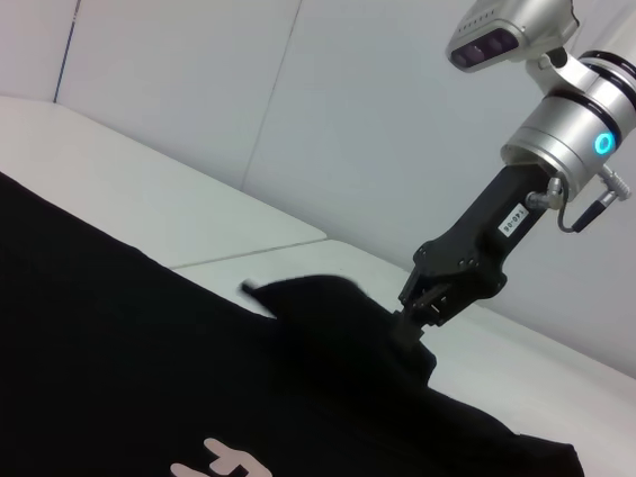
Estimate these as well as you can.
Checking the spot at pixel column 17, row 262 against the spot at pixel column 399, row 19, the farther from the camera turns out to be the spot at pixel column 399, row 19.
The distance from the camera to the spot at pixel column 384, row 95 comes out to 88 cm.
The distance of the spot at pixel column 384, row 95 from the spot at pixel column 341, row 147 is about 9 cm.
